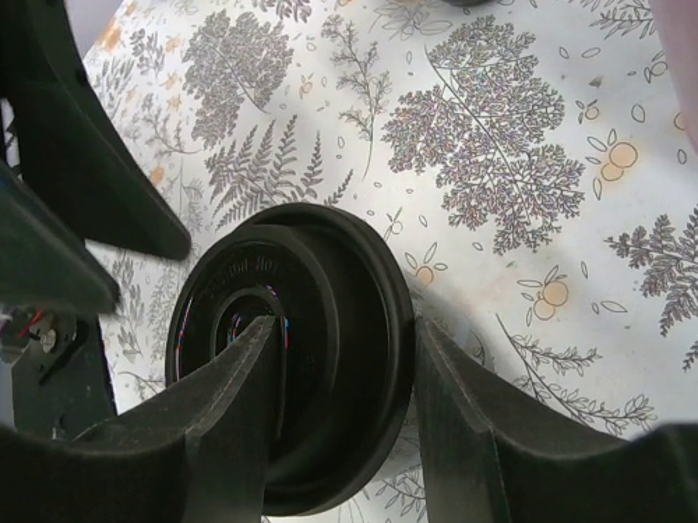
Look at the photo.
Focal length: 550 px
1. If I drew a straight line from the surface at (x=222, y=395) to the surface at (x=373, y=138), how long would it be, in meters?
0.229 m
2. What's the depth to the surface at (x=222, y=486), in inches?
3.1 in
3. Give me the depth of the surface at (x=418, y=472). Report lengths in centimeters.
22.7 cm
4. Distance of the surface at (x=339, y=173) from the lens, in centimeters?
30.8 cm
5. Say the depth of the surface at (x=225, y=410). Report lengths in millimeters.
86 mm
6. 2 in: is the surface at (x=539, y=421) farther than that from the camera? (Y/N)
Y
